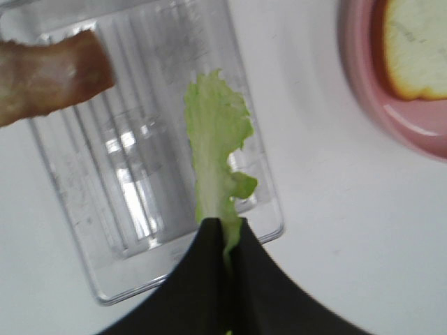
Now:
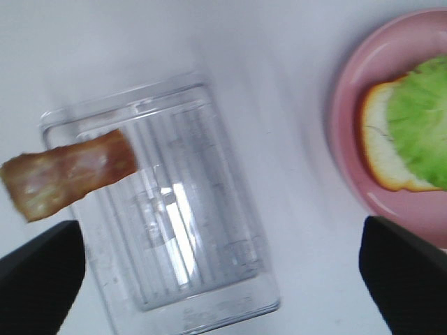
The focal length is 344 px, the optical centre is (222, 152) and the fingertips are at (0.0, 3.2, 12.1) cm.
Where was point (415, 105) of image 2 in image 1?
out of view
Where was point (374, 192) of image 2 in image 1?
[391, 104]
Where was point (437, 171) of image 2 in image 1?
out of view
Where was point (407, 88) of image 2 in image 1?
out of view
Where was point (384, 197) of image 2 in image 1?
[403, 109]
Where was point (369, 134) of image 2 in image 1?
[391, 32]
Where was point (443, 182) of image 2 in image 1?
out of view
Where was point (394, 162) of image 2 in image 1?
[413, 66]
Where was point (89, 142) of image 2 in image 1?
[52, 46]
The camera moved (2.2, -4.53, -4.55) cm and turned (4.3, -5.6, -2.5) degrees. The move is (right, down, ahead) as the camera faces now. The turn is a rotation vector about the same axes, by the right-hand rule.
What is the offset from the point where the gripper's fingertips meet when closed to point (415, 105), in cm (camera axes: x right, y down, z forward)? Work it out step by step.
Match in image 1: out of view, so can't triangulate
Depth by eye ~ 28.9 cm
Right of the camera ~ 16.0 cm
Down from the camera ~ -3.9 cm
Offset = (right, down, depth) - fingertips = (16.0, -3.9, 28.9) - (0.0, 3.2, 12.1) = (16.0, -7.1, 16.8) cm
Between the fingers? no
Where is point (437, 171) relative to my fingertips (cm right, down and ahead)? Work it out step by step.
Match in image 1: out of view, so can't triangulate
Depth by eye ~ 29.5 cm
Right of the camera ~ 18.2 cm
Down from the camera ~ 1.6 cm
Offset = (right, down, depth) - fingertips = (18.2, 1.6, 29.5) - (0.0, 3.2, 12.1) = (18.2, -1.6, 17.4) cm
Between the fingers? no
